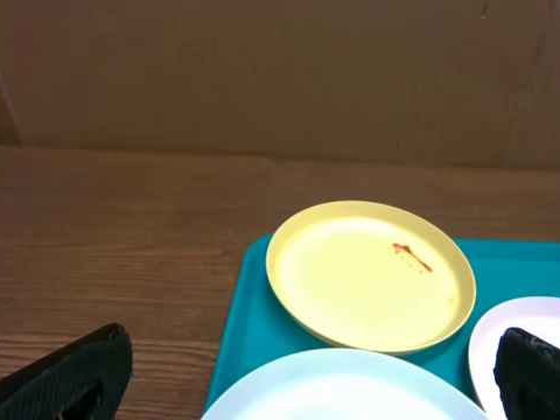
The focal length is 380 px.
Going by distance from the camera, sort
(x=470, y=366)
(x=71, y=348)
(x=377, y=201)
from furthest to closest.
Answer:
(x=377, y=201) > (x=470, y=366) > (x=71, y=348)

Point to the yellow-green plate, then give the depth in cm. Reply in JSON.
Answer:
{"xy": [370, 274], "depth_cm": 35.7}

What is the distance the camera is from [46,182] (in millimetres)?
538

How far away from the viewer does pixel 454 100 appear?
0.555 m

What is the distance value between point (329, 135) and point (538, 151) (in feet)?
1.140

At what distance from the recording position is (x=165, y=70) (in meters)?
0.572

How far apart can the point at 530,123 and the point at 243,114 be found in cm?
45.3

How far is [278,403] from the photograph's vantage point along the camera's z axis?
243 mm

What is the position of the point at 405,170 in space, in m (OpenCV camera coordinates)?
(0.198, -0.062, 0.582)

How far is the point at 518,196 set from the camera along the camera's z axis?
512mm

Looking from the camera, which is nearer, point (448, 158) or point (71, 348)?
point (71, 348)

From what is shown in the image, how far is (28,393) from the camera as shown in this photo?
6.7 cm

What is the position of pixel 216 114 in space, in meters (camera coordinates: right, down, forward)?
(-0.097, -0.147, 0.599)

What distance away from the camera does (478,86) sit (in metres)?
0.541

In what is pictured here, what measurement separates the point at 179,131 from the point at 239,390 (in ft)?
1.546

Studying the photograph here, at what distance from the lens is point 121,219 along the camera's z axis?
458 millimetres

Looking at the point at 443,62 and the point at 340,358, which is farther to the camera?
the point at 443,62

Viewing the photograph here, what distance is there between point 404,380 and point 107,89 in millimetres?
574
